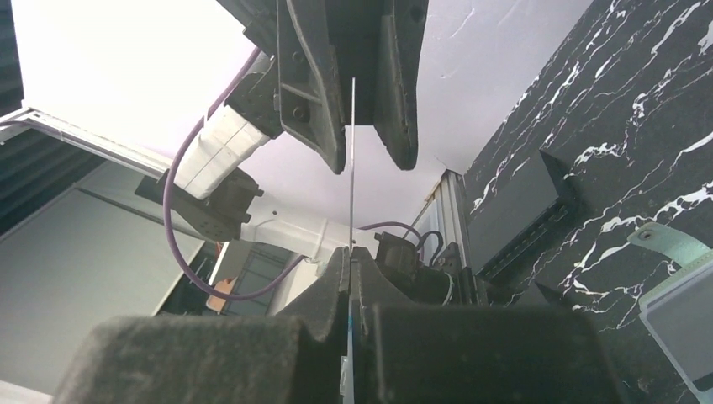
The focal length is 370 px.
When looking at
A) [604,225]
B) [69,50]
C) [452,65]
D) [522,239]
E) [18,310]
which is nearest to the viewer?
[604,225]

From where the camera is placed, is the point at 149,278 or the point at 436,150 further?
the point at 149,278

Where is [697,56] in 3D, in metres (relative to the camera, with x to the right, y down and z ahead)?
(0.310, -0.136, 0.329)

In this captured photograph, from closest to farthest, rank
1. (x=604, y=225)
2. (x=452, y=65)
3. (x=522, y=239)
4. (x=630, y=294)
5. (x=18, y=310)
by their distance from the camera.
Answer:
(x=630, y=294), (x=604, y=225), (x=522, y=239), (x=452, y=65), (x=18, y=310)

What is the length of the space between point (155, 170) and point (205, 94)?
8.87 inches

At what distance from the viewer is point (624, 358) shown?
281 millimetres

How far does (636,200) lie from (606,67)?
8.14 inches

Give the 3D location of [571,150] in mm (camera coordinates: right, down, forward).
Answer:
(263, -68, 444)

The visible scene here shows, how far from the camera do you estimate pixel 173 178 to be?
44.3cm

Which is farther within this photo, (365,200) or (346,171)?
(365,200)

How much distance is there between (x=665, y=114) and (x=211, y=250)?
2.821m

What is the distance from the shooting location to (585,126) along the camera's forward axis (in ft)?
1.425

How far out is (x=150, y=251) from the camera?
270.8 cm

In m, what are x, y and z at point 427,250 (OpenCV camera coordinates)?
(0.146, 0.092, 0.754)

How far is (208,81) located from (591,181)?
2.210 ft

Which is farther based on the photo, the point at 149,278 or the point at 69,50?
the point at 149,278

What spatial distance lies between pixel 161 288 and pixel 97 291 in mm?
390

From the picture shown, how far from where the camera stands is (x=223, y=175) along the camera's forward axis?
0.430 m

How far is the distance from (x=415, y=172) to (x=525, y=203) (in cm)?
39.0

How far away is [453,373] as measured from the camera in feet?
0.107

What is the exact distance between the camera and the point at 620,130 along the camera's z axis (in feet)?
1.244

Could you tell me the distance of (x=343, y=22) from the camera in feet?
0.634

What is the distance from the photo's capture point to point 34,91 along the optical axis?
0.790 metres
